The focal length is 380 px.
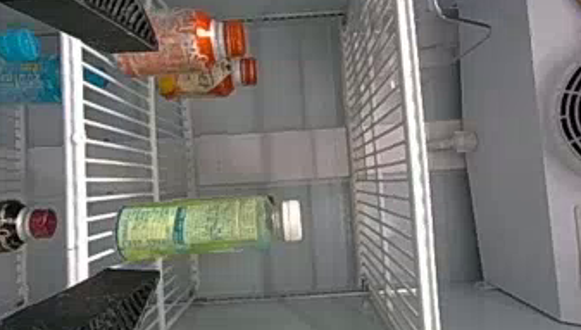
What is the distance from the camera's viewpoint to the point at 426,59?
638 mm

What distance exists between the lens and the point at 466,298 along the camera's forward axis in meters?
0.552

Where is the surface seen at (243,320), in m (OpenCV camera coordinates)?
(-0.064, 0.215, 0.522)

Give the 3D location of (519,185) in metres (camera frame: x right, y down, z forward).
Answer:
(0.304, 0.027, 0.490)

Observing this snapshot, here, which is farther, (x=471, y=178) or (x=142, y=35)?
(x=471, y=178)

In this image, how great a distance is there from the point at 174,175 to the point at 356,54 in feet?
1.170

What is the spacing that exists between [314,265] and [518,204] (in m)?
0.330

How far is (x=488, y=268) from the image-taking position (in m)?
0.590

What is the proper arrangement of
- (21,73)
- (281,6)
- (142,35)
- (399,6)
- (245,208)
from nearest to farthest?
(142,35) → (399,6) → (245,208) → (21,73) → (281,6)

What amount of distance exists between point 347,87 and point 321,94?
0.156ft

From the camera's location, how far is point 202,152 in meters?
0.644

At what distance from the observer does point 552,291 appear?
1.458 feet

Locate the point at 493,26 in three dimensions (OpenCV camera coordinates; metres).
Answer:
(0.290, -0.197, 0.523)

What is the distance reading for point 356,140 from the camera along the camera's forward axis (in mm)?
618

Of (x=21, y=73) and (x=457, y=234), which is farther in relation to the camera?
(x=457, y=234)

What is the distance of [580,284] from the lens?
42.3 centimetres

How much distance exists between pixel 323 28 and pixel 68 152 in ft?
1.591

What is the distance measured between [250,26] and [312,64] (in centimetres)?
12.7

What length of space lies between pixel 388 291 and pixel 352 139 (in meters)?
0.262

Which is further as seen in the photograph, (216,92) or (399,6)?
(216,92)

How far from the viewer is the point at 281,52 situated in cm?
65.9

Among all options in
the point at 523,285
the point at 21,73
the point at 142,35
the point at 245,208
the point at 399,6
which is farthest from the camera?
the point at 523,285

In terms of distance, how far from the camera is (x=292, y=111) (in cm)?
65.8
